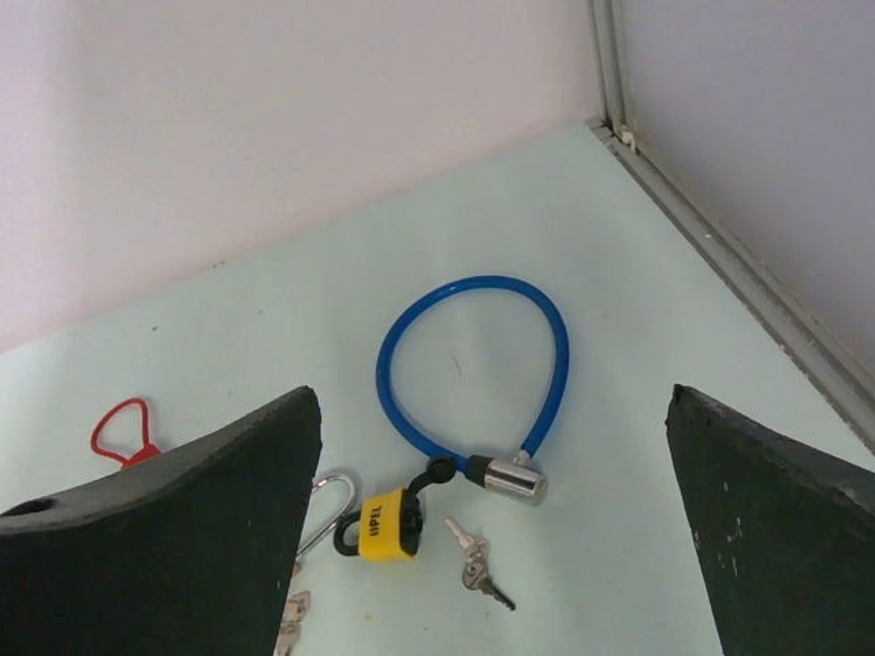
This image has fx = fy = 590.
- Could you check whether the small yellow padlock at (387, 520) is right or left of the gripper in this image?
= left
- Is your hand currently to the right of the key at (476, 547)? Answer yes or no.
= yes
